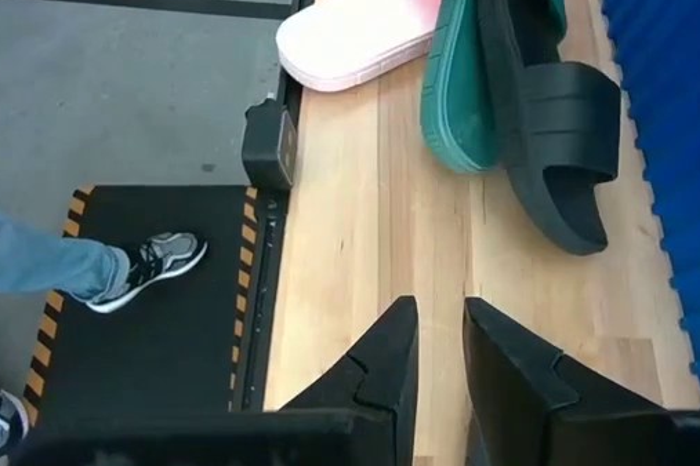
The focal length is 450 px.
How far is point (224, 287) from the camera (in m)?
1.107
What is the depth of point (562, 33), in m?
0.378
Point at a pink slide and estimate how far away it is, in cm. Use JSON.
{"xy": [362, 32], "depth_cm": 37.3}
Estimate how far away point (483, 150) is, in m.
0.328
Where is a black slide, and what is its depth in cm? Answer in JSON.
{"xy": [555, 97], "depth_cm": 28.9}
